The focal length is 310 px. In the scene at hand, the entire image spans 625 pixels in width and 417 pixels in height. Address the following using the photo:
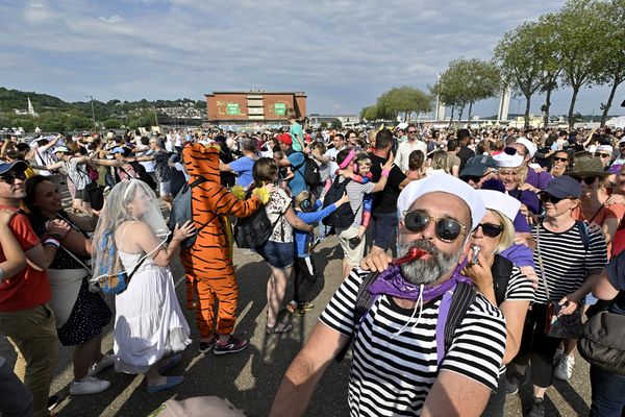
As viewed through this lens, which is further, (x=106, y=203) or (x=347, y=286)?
(x=106, y=203)

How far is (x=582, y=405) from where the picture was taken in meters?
2.73

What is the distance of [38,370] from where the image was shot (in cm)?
237

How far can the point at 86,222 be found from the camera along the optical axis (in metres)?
3.20

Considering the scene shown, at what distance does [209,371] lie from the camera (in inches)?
125

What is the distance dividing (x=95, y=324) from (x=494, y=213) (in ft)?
11.0

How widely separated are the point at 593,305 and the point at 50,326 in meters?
4.69

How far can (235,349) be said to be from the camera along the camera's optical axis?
343cm

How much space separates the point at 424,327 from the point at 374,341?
21 centimetres

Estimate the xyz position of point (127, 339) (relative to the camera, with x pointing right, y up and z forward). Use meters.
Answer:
(-1.56, -1.11, 2.62)

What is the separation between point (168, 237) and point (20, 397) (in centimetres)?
143

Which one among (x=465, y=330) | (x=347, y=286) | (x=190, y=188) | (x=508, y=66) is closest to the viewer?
(x=465, y=330)

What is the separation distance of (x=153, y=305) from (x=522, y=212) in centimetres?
341

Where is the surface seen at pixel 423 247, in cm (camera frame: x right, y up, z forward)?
(47, -16, 131)

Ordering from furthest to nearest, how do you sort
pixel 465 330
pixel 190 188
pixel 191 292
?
pixel 191 292 > pixel 190 188 > pixel 465 330

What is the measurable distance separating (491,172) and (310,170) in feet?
12.0

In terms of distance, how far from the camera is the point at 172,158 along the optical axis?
775 centimetres

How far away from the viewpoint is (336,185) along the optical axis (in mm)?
4297

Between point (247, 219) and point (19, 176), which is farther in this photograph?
point (247, 219)

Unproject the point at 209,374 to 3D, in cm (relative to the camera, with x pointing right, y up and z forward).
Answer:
(-104, -168, 314)

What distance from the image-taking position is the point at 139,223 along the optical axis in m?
2.54

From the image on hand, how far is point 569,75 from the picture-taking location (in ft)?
88.8

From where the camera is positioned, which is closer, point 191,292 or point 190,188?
point 190,188
